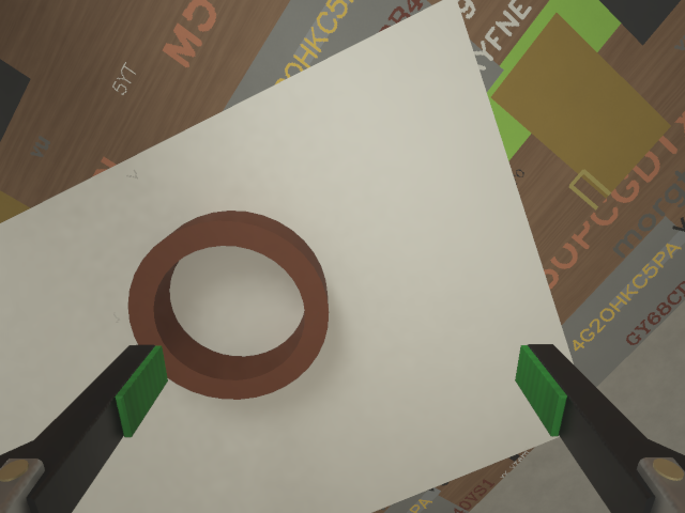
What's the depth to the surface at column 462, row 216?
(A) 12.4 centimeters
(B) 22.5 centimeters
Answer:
(B) 22.5 centimeters
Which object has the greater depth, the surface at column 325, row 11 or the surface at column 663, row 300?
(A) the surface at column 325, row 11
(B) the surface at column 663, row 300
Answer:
(B) the surface at column 663, row 300
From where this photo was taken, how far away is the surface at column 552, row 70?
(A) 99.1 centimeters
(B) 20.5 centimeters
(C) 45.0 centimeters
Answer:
(B) 20.5 centimeters
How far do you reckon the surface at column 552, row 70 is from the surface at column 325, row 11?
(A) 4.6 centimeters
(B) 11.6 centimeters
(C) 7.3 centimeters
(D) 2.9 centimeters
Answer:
(B) 11.6 centimeters
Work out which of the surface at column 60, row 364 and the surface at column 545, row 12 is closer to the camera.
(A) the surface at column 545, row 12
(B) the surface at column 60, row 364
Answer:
(A) the surface at column 545, row 12
